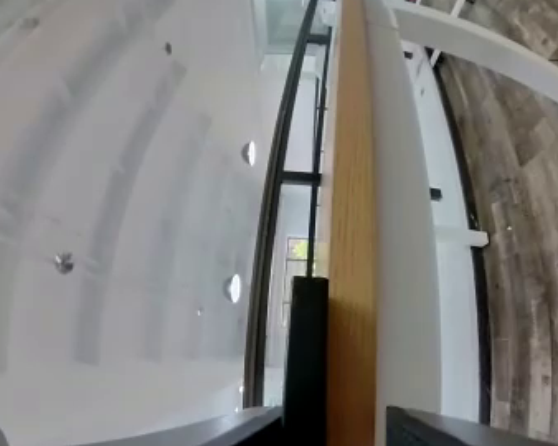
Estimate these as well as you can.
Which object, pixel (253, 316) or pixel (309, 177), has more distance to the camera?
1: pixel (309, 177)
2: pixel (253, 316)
1
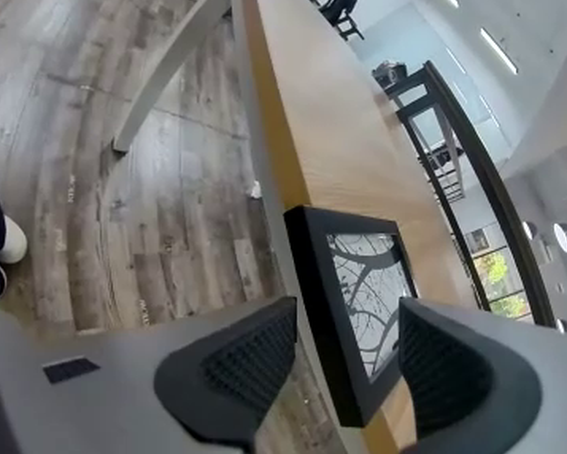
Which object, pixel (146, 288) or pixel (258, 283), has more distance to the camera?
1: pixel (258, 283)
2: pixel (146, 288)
1
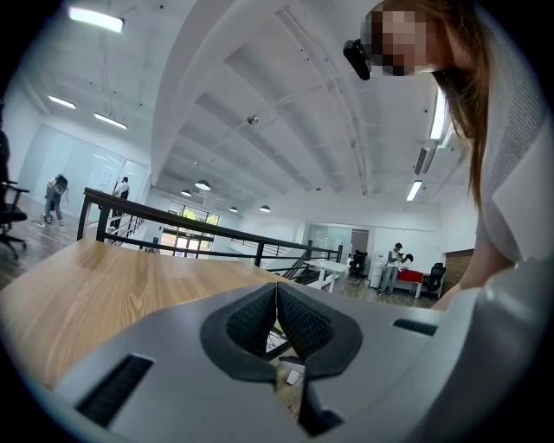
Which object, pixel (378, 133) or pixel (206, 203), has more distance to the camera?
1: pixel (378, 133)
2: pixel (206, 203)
2
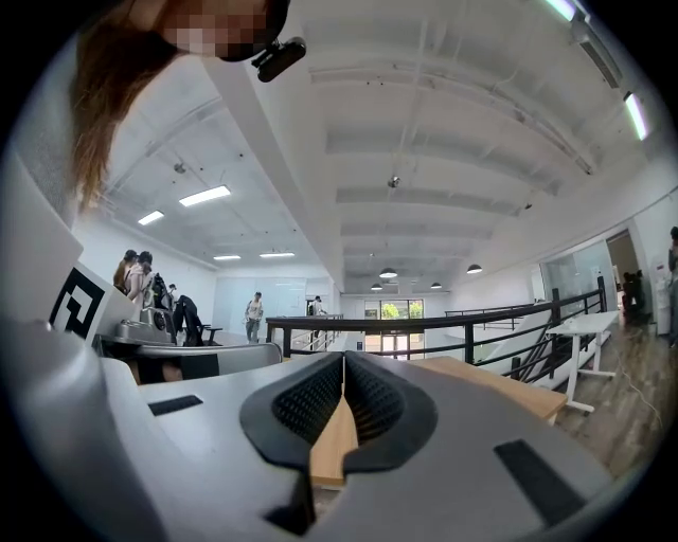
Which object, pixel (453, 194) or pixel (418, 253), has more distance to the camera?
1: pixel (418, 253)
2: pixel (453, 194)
1
